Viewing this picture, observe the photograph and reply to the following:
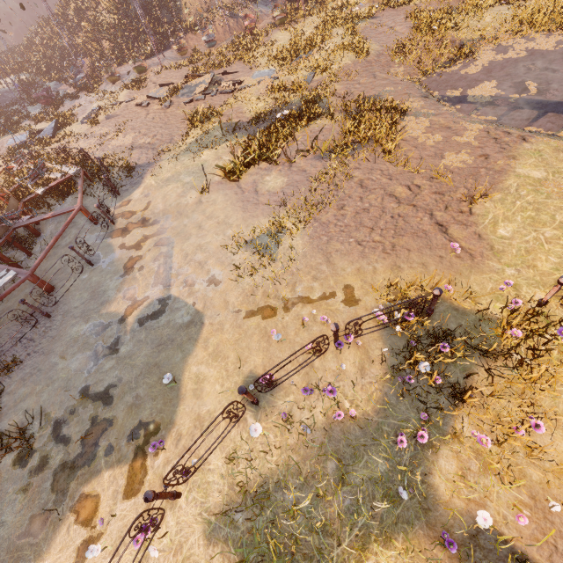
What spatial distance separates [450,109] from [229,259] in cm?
976

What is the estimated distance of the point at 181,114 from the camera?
15.9m

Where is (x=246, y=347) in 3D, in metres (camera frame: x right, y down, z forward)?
(-0.79, 1.49, 6.42)

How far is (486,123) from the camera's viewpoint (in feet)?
30.2

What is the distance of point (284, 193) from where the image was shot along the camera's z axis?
9281 millimetres

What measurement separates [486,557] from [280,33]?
28296 millimetres

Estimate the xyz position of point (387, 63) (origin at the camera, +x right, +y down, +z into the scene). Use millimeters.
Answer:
(5251, -10786, 13945)

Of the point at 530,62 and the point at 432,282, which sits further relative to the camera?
the point at 530,62

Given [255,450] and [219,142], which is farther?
[219,142]

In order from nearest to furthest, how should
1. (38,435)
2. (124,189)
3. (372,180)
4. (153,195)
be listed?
1. (38,435)
2. (372,180)
3. (153,195)
4. (124,189)

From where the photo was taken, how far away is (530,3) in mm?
14289

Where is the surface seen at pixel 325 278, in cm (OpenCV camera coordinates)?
(108, -8, 701)

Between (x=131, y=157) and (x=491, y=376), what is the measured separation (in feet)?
50.7

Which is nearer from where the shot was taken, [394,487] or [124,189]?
[394,487]

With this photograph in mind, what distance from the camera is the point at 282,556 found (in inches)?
167

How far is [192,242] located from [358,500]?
7635mm

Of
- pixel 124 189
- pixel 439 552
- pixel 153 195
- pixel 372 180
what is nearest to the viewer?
pixel 439 552

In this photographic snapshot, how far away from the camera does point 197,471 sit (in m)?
5.12

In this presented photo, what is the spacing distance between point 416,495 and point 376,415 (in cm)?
123

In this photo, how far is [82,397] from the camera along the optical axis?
625 centimetres

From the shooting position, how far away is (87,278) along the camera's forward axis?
360 inches

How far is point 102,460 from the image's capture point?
5.67 m

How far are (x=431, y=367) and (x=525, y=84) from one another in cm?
1257
